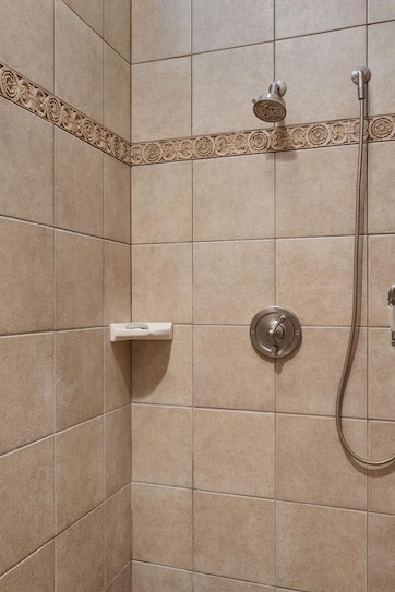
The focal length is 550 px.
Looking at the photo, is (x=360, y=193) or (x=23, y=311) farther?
(x=360, y=193)

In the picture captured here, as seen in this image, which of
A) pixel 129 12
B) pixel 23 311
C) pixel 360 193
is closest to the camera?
pixel 23 311

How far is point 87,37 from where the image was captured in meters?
1.72

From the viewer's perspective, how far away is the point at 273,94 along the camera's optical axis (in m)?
1.64

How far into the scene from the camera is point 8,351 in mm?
1327

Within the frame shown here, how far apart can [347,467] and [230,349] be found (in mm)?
527

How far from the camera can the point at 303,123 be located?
5.95 feet

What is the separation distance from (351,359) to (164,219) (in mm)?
790

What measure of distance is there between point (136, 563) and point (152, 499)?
25 cm

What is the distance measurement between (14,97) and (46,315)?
1.82ft

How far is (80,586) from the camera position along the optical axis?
1615 millimetres

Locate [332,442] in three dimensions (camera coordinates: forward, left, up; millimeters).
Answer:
(1774, -429, -470)

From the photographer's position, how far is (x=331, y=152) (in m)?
1.79

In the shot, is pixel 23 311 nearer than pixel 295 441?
Yes

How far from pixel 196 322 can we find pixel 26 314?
2.23 feet

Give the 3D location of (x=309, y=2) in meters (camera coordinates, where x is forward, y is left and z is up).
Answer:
(1.81, -0.35, 0.93)

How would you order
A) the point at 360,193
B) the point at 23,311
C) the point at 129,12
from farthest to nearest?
the point at 129,12
the point at 360,193
the point at 23,311

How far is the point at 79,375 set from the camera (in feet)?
5.36

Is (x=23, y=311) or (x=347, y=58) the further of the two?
(x=347, y=58)

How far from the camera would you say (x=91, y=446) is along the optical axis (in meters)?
1.70

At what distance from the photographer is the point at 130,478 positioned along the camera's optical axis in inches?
78.0

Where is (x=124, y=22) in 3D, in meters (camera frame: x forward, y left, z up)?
(1.97, 0.26, 0.96)

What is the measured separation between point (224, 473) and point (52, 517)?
63cm
